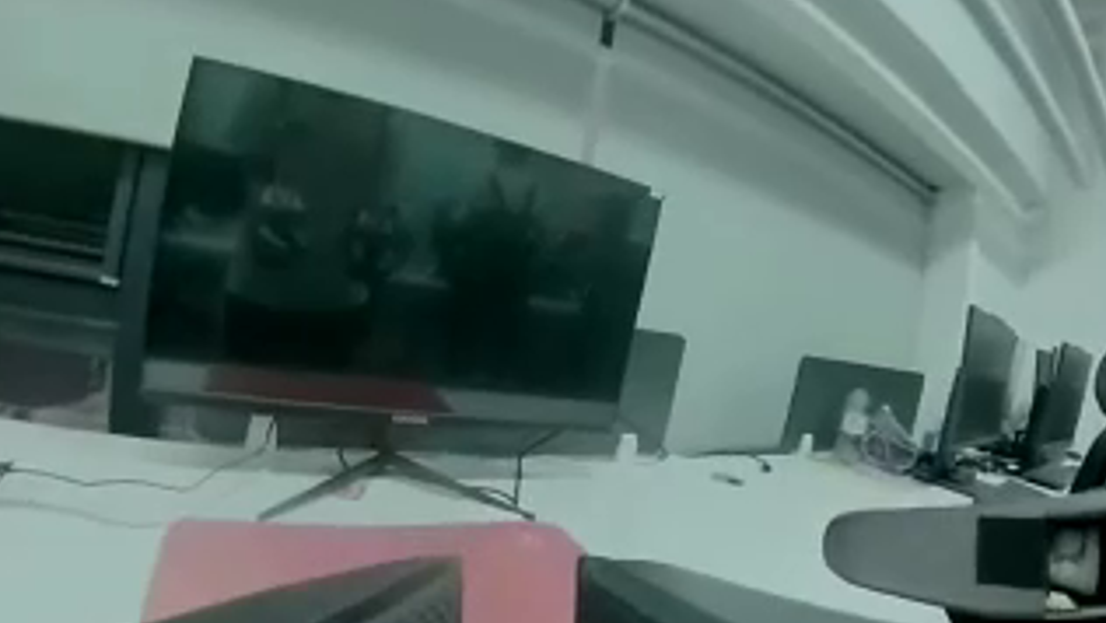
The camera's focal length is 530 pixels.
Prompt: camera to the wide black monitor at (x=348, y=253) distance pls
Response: 58.0 centimeters.

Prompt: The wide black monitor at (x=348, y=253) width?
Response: 35.8 centimeters.

